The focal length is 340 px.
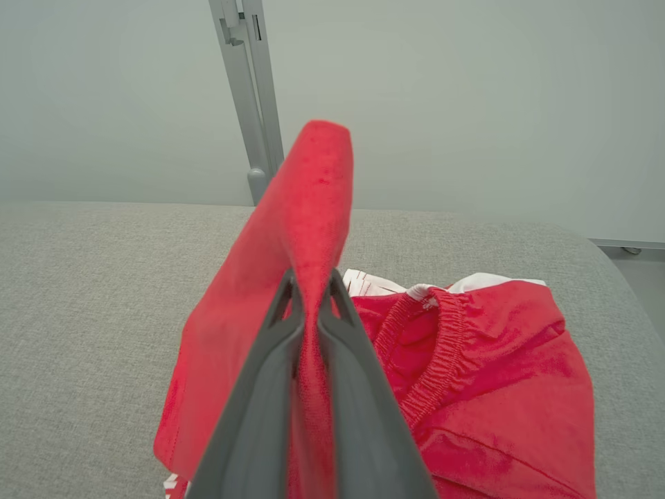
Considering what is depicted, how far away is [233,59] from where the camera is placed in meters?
0.515

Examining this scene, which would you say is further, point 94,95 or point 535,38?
point 94,95

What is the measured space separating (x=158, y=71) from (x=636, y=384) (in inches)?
27.33

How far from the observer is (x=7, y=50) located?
508mm

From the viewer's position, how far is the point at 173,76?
535 mm

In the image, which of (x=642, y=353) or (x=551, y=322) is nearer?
(x=551, y=322)

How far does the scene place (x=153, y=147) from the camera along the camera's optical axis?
63.6 centimetres

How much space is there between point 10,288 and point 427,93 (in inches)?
23.39

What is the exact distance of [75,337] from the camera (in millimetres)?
268

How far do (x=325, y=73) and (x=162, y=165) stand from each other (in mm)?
379

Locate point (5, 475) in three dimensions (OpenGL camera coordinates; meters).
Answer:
(-0.222, -0.154, -0.200)

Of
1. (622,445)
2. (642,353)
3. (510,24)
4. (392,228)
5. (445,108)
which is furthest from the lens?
(445,108)

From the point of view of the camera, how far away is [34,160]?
26.50 inches

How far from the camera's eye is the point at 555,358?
0.655 feet

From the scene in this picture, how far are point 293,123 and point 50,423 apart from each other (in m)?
0.525

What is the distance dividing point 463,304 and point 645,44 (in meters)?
0.518

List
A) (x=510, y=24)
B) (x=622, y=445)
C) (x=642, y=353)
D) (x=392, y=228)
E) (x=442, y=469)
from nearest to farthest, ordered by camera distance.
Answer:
1. (x=442, y=469)
2. (x=622, y=445)
3. (x=642, y=353)
4. (x=392, y=228)
5. (x=510, y=24)

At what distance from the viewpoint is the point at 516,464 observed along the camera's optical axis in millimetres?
177

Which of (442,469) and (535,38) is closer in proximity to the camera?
(442,469)

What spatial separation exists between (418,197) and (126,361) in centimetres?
57.4

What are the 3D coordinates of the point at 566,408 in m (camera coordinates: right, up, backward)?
(0.120, -0.082, -0.183)

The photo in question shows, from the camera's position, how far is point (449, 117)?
0.562 m

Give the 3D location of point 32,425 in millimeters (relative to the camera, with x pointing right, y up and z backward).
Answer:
(-218, -129, -221)
